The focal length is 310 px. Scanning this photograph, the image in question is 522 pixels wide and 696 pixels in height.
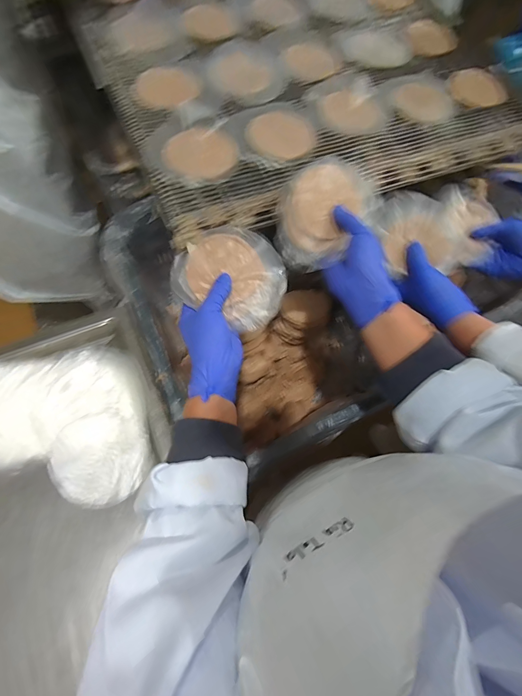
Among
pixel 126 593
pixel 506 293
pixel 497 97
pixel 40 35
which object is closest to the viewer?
pixel 126 593

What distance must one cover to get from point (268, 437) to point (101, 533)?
30.7 centimetres

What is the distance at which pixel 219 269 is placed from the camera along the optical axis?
36.7 cm

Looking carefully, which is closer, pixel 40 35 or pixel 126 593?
pixel 126 593

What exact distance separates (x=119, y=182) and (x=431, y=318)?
2.179 feet

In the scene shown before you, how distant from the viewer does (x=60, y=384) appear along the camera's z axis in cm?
44.1

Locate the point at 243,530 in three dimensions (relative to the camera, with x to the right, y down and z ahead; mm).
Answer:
(-15, 163, 277)

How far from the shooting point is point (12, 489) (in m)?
0.41

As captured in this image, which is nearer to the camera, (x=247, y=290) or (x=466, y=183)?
(x=247, y=290)

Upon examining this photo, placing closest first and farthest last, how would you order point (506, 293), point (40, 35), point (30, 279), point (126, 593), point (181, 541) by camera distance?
point (126, 593) → point (181, 541) → point (40, 35) → point (506, 293) → point (30, 279)

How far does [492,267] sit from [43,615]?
0.77 meters

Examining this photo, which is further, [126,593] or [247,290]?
[247,290]

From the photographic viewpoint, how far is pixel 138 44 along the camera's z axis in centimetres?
45.6

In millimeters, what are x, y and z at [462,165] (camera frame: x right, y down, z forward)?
(291, -264, 449)

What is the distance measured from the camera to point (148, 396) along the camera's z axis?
0.46 meters

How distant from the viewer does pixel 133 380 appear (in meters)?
0.46

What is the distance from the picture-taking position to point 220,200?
38.3 centimetres

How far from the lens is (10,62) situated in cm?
55.3

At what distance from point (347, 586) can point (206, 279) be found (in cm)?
30.6

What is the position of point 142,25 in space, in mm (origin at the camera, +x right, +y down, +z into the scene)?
(-179, -486, 470)

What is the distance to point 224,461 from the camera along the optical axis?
28.9 centimetres

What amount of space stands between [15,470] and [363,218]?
55.7cm

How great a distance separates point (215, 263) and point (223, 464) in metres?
0.22
